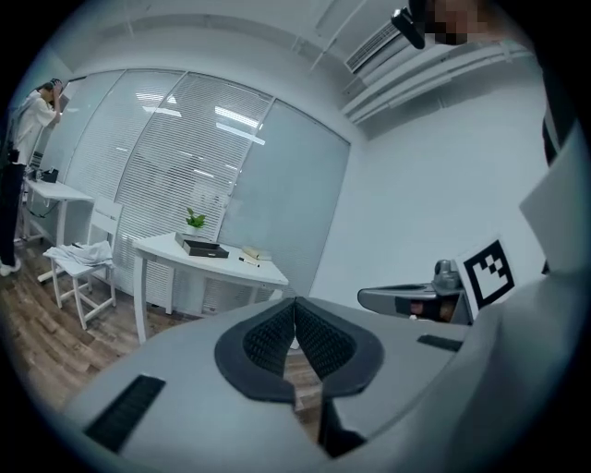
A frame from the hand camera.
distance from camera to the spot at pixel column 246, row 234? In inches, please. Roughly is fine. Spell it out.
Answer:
Forty-eight inches.
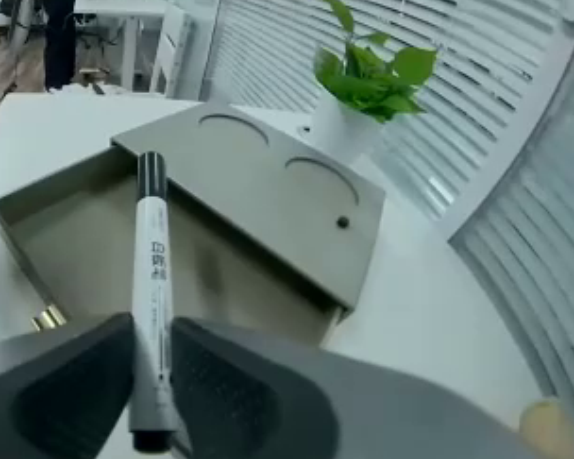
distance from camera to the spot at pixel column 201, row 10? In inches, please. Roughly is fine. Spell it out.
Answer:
Forty-one inches.
